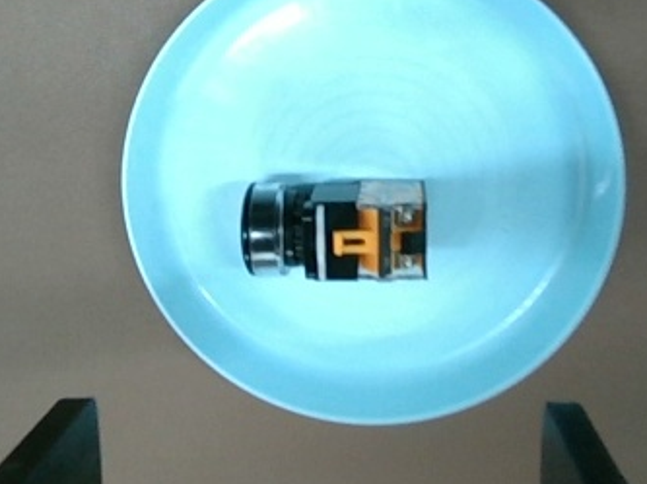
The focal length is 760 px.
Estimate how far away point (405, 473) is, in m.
0.327
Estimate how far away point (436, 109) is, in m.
0.283
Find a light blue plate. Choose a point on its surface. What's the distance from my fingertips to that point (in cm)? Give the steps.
Where the fingertips would meet: pixel (320, 442), depth ≈ 16.4 cm
Light blue plate: pixel (358, 57), depth ≈ 27.8 cm
Forward = object depth - fingertip depth = 27.8 - 16.4 = 11.4 cm
Right of the fingertips ≈ 0.7 cm
Down from the fingertips ≈ -9.9 cm
Straight-line distance = √(forward² + right² + down²) = √(11.4² + 0.7² + (-9.9)²) = 15.1 cm
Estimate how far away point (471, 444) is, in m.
0.323
